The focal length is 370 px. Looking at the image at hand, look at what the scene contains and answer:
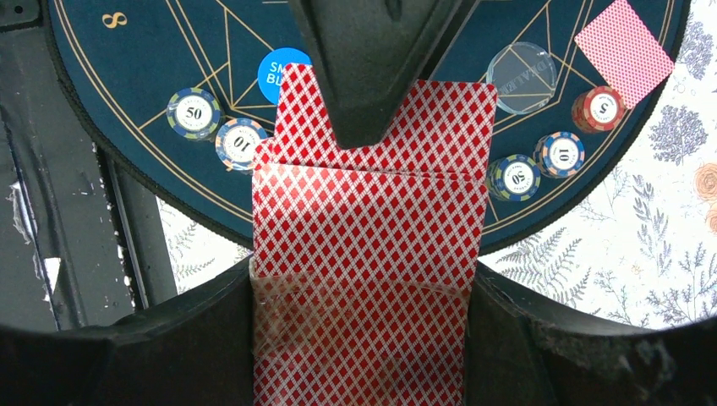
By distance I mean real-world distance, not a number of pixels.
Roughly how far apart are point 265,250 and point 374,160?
0.131 feet

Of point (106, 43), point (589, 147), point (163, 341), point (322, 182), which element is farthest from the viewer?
point (589, 147)

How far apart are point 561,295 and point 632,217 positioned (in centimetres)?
10.5

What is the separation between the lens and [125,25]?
28.9cm

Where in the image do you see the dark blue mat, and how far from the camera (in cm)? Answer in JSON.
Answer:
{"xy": [126, 76], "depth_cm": 29.1}

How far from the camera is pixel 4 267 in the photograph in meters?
0.294

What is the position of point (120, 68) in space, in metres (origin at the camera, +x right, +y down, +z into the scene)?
(-0.194, -0.111, 0.290)

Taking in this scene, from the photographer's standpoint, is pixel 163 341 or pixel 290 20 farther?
pixel 290 20

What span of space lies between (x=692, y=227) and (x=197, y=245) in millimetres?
476

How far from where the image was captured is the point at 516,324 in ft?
0.255

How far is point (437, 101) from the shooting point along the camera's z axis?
102mm

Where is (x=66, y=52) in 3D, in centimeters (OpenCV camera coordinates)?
(-23.2, -12.2, 28.4)

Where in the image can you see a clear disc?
(522, 78)

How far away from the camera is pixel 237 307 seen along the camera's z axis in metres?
0.101

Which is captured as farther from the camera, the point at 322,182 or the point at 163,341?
the point at 322,182

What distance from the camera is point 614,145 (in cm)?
34.6

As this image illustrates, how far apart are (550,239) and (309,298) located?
310mm

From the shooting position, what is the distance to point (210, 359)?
0.274 feet

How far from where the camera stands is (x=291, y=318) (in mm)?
106
